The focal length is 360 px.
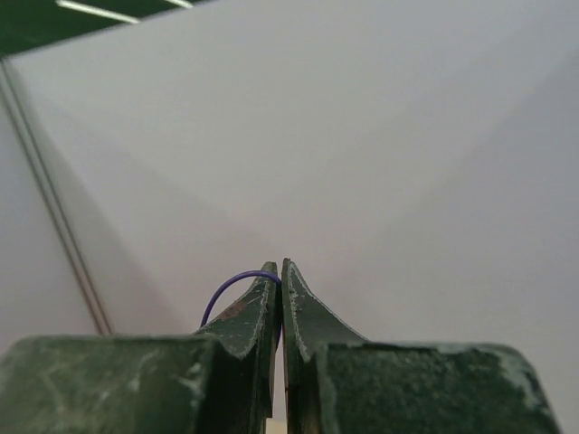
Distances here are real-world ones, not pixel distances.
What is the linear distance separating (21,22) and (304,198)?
3404mm

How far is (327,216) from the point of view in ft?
2.228

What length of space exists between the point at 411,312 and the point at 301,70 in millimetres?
499

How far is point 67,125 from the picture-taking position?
2.552ft

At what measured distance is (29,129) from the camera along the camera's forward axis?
80.0 cm

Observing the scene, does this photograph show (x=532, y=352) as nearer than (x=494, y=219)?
No

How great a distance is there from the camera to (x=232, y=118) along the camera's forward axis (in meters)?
0.666

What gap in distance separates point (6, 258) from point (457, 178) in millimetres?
908

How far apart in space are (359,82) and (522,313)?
0.503m

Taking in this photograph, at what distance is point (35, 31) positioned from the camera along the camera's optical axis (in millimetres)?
2847

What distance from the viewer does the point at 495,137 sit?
0.552 m

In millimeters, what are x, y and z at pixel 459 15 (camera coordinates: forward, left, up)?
(511, -248, 298)

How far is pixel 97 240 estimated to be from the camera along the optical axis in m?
0.872

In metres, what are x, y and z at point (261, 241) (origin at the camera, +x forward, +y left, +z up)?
(0.740, 0.057, -0.045)

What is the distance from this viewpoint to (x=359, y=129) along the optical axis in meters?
0.607

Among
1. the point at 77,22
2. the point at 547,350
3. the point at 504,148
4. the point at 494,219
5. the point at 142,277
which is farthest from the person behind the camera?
the point at 77,22

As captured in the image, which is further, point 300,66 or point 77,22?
point 77,22

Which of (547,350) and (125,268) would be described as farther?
(125,268)

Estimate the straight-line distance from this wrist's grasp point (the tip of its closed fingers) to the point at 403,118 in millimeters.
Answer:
508

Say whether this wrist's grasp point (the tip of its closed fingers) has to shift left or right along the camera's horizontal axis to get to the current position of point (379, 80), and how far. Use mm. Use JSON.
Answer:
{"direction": "right", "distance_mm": 150}

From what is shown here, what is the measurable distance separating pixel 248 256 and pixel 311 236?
152mm

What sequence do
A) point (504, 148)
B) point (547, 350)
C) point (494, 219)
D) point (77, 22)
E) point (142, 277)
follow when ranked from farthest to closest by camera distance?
point (77, 22) → point (142, 277) → point (547, 350) → point (494, 219) → point (504, 148)

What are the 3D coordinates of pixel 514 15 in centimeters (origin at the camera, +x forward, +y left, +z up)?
(49.5, -31.8, 28.9)

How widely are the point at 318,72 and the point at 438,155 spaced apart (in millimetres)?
242

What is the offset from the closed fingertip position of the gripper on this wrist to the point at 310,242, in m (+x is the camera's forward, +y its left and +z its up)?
(0.559, -0.046, -0.025)

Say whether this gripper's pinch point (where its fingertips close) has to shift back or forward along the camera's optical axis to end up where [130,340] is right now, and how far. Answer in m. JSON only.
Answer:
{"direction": "back", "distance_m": 0.115}

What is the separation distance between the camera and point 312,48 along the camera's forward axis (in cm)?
58.4
